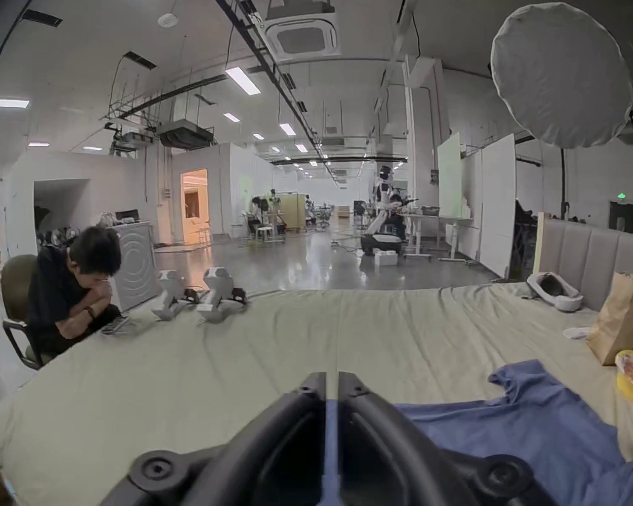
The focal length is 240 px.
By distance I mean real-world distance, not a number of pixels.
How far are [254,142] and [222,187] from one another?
1922mm

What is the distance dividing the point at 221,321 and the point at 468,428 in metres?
0.76

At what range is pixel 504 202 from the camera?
227.3 centimetres

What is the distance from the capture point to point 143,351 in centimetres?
55.2

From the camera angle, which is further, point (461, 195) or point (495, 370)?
point (461, 195)

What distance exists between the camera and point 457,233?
3966mm

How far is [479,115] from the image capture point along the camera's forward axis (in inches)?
211.21

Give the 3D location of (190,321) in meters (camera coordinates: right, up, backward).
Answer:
(-0.449, -0.233, -0.762)

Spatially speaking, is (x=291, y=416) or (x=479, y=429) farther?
(x=479, y=429)

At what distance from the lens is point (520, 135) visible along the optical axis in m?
5.55

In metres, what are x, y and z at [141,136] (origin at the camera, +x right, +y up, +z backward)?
(-4.971, 3.380, -5.233)

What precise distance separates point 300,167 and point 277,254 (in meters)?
3.51

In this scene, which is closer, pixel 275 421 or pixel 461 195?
pixel 275 421

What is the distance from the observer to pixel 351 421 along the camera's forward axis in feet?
0.23

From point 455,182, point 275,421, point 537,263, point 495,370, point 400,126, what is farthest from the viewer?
point 400,126

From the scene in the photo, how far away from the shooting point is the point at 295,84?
586.9 centimetres

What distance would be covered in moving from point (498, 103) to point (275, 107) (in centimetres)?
668.6

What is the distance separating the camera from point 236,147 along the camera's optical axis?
6.59 metres

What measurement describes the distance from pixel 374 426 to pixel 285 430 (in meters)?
0.03

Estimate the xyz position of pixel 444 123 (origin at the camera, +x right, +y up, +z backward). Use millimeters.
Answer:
(3120, 3321, -4985)

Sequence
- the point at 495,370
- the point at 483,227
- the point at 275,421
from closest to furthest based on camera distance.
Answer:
the point at 275,421 → the point at 495,370 → the point at 483,227

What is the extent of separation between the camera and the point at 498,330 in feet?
1.87

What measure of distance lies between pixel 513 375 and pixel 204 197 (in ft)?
24.86
